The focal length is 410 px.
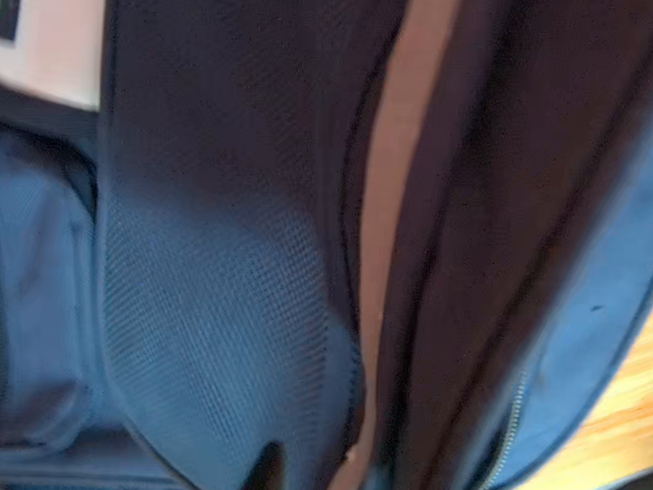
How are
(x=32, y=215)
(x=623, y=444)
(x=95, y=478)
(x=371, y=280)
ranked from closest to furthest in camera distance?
(x=371, y=280) < (x=32, y=215) < (x=95, y=478) < (x=623, y=444)

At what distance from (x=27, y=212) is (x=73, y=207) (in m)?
0.02

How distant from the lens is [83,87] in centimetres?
13.8

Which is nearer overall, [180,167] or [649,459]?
[180,167]

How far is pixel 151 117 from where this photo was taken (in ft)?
0.44

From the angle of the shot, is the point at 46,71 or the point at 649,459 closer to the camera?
the point at 46,71

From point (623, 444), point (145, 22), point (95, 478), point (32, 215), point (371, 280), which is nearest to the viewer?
point (371, 280)

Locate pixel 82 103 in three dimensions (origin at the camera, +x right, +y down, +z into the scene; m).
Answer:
(-0.081, -0.045, 0.139)

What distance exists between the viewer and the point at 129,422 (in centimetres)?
16.9

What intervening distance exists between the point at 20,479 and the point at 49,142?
5.63 inches

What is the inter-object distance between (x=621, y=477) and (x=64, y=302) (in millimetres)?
484

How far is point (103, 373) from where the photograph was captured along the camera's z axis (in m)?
0.17

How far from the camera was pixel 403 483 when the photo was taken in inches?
3.31

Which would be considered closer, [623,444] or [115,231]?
[115,231]

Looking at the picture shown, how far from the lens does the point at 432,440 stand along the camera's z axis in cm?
7.7

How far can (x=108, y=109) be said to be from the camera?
0.441 ft

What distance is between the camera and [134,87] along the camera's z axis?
0.435 ft

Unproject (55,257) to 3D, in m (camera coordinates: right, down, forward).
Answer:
(-0.099, 0.004, 0.155)

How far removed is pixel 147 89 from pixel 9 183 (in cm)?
6.0

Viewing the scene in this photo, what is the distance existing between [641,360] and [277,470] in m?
0.40

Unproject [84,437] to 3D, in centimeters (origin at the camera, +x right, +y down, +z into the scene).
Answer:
(-10.6, 7.8, 18.8)

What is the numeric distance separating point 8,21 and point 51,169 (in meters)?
0.04

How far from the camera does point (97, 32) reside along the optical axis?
134 millimetres
